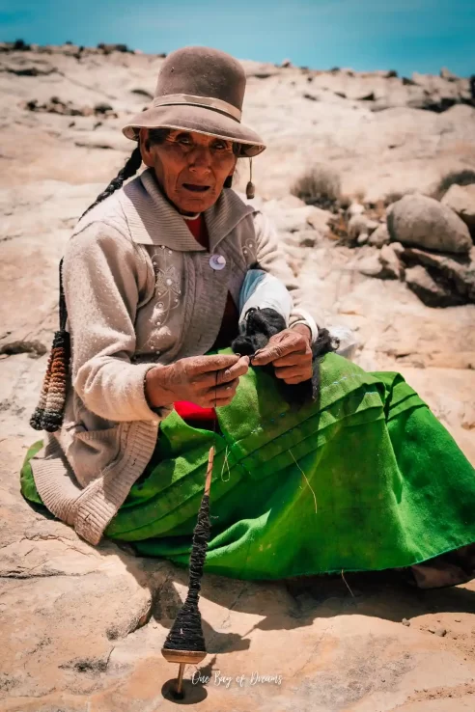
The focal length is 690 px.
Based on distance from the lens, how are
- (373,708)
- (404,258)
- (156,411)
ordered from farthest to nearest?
(404,258) → (156,411) → (373,708)

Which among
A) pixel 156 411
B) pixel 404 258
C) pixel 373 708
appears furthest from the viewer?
pixel 404 258

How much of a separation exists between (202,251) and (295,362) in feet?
2.20

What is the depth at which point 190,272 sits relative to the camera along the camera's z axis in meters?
2.59

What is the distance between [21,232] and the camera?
14.6 ft

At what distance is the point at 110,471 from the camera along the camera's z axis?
243 cm

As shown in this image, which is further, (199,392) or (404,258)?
(404,258)

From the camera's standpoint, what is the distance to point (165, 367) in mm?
2166

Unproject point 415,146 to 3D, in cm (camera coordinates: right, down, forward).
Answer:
(175, -207, 683)

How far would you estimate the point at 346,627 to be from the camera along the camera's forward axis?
225cm

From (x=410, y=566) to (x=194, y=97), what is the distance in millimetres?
1826

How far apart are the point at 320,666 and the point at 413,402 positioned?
0.97 metres

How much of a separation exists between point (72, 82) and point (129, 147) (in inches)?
122

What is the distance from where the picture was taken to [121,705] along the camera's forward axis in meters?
1.80

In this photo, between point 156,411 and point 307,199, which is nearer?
point 156,411

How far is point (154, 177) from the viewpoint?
263 cm

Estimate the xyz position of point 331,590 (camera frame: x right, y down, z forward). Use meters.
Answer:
(0.34, 0.85, 2.52)

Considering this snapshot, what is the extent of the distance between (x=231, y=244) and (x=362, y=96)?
6.95m

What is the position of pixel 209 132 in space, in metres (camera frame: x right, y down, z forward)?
(-0.10, -0.75, 2.32)

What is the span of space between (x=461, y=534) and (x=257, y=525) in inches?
29.0

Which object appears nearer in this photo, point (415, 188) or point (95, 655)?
point (95, 655)

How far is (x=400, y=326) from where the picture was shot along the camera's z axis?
4.53 meters

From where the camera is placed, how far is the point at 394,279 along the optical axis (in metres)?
4.98
